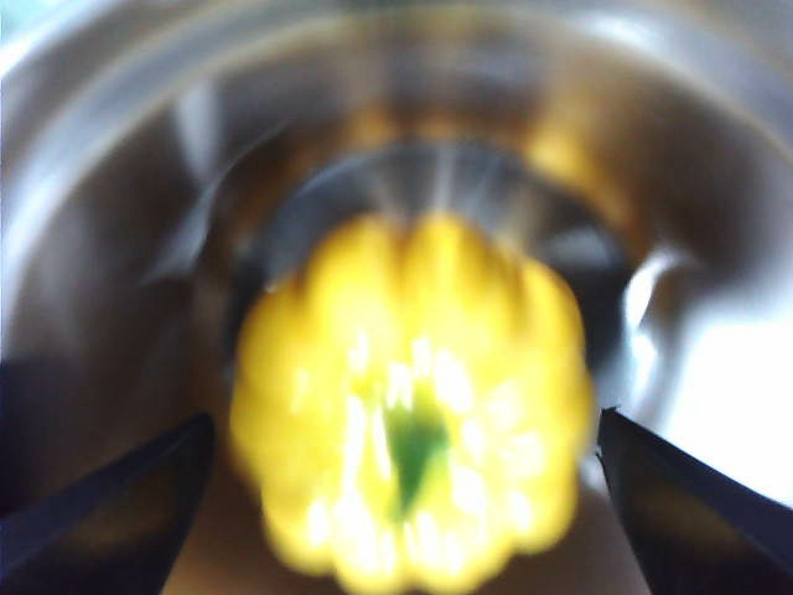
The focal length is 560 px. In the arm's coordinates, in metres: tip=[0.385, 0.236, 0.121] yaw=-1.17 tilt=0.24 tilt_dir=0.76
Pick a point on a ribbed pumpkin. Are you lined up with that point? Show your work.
Ribbed pumpkin: at (409, 460)
Spot straight below the gripper: (411, 430)
Gap right in the image ≈ 0.001 m
Gap up in the image ≈ 0.003 m
Image right, in the arm's axes = (cos(yaw), sin(yaw)) = (cos(-1.17), sin(-1.17)) = (0.390, -0.921)
Image up, in the arm's axes = (-sin(yaw), cos(yaw)) = (0.921, 0.390)
Move = gap right × image right + gap up × image up = 0.001 × (0.390, -0.921) + 0.003 × (0.921, 0.390) = (0.003, 0.000) m
New position = tip + move = (0.385, 0.236) + (0.003, 0.000) = (0.388, 0.236) m
Distance to move = √(0.003² + 0.000²) = 0.003 m
Lined up (within 0.02 m)? 0.003 < 0.02, so yes
